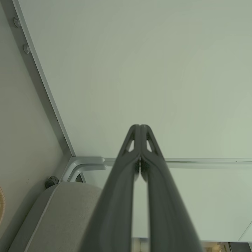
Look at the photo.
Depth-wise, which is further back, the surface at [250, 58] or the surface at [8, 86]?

the surface at [8, 86]

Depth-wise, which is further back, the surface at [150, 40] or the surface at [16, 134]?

the surface at [16, 134]

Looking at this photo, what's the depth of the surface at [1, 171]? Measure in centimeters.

approximately 57.3 centimeters

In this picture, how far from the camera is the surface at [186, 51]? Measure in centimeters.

approximately 54.7 centimeters

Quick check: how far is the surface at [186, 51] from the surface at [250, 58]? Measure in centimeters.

approximately 21.1 centimeters

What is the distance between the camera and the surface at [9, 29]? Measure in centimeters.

approximately 59.5 centimeters

